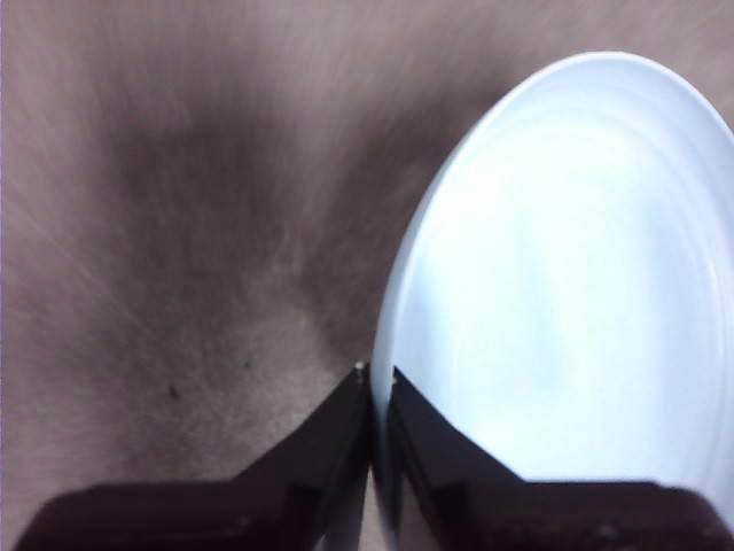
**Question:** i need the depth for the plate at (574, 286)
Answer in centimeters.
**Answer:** The plate at (574, 286) sits about 20 cm away.

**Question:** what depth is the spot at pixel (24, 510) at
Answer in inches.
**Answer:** Approximately 7 in.

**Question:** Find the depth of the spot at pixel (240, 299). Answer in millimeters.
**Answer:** The depth is 204 mm.

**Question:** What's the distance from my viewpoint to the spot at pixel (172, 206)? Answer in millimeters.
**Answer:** I'd estimate 204 mm.

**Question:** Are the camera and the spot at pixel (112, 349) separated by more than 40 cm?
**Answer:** no

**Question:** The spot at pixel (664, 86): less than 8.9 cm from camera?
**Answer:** no

